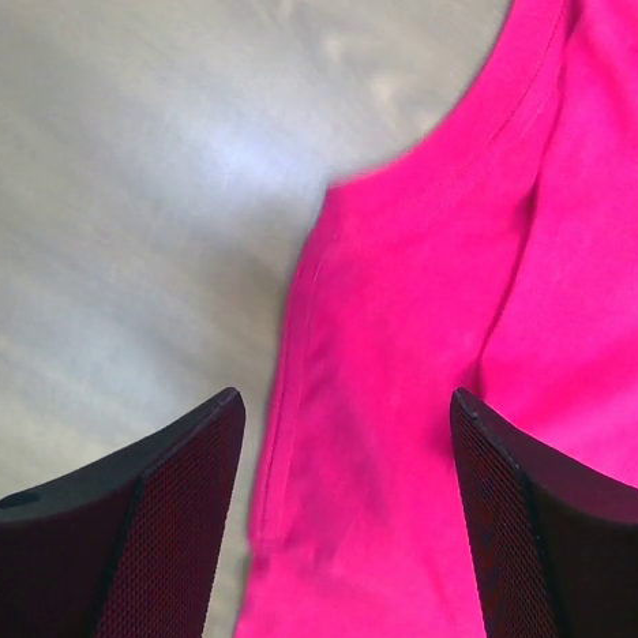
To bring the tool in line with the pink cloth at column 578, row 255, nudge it right.
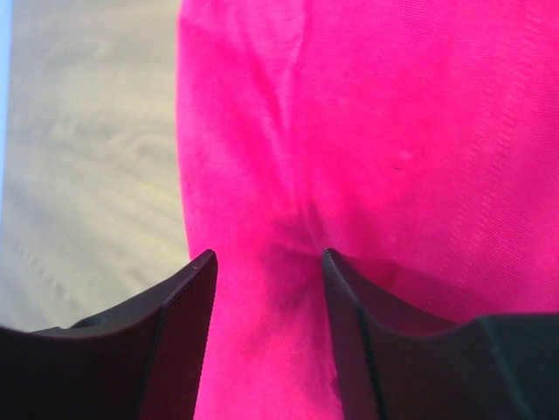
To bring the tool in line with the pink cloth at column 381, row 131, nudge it right.
